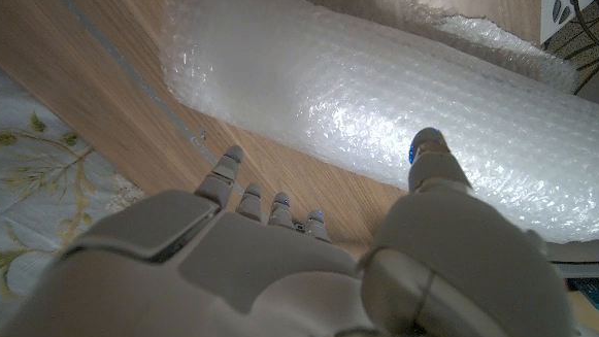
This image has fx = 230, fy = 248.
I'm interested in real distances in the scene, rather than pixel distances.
For the log: distance between the point at (275, 153) and the point at (215, 0)? Answer in a sentence. Answer: Measured point to point, the point at (275, 153) and the point at (215, 0) are 9.0 inches apart.
Who is nearer to the camera, the point at (210, 145) or the wrap at (402, 116)? Answer in a sentence. Answer: Of the point at (210, 145) and the wrap at (402, 116), the one in front from the camera's view is the wrap at (402, 116).
Distance of the point at (275, 153) from the lens? Answer in a sentence. Answer: The point at (275, 153) is at a depth of 15.3 inches.
